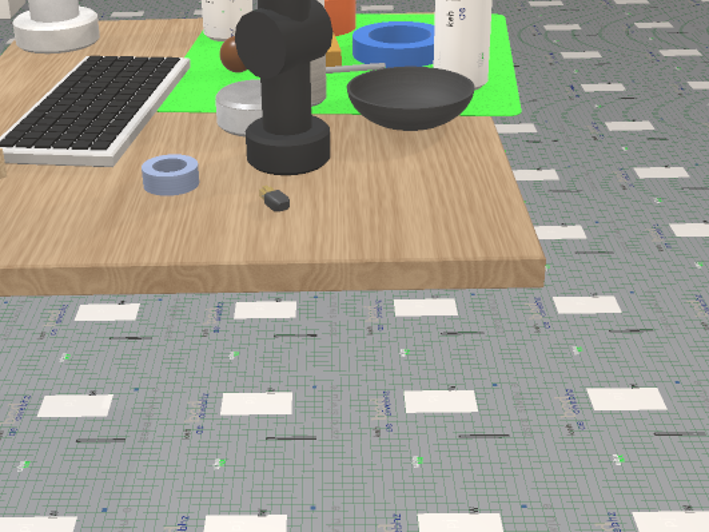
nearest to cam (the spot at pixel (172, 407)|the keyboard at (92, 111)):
keyboard at (92, 111)
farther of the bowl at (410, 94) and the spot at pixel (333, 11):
spot at pixel (333, 11)
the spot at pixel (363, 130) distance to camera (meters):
1.1
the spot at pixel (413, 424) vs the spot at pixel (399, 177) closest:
spot at pixel (399, 177)
